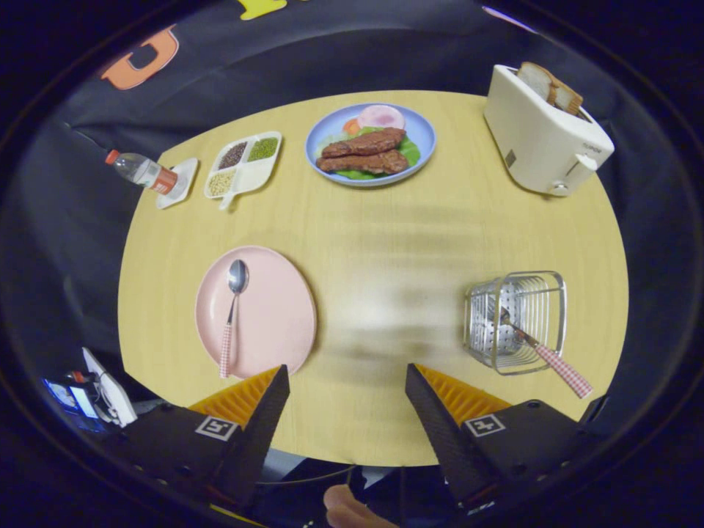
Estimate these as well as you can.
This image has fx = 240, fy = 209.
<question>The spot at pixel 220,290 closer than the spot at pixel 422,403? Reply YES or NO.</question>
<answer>NO</answer>
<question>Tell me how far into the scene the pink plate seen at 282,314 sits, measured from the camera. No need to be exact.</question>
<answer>Looks like 30 cm.</answer>
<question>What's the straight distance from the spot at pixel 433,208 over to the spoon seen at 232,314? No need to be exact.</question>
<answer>About 33 cm, straight-line.</answer>
